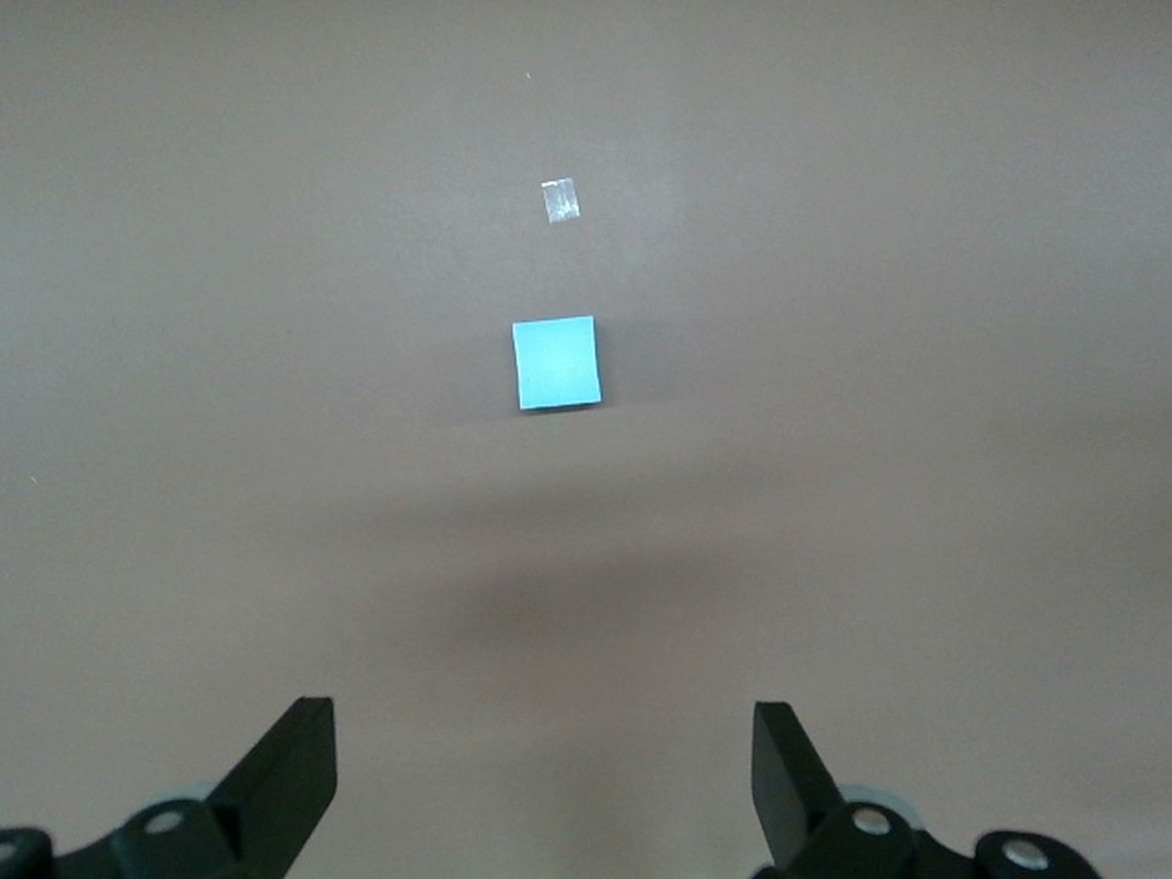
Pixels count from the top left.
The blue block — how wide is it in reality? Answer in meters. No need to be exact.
About 0.06 m
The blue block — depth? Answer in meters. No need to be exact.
About 0.55 m
